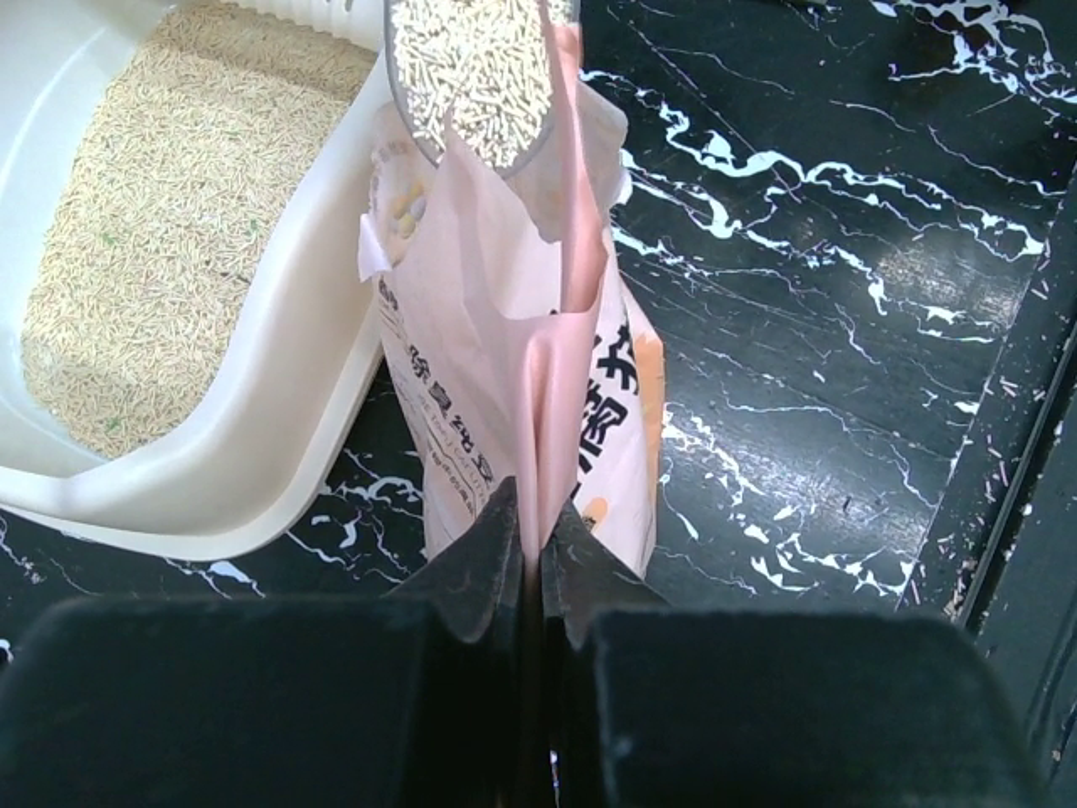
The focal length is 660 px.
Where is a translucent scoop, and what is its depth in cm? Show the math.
Pixel: (428, 74)
Edges: (391, 89), (532, 89)
Apparent size = 532 − 391 = 141 px
Physical size ≈ 4.2 cm
Distance = focal length × physical size ÷ apparent size = 660 × 4.2 ÷ 141 = 19.7 cm
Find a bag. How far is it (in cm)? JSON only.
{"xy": [525, 354], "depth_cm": 11.2}
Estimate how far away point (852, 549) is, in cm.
37.5
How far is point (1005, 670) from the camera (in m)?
0.361
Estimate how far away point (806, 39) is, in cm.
41.0
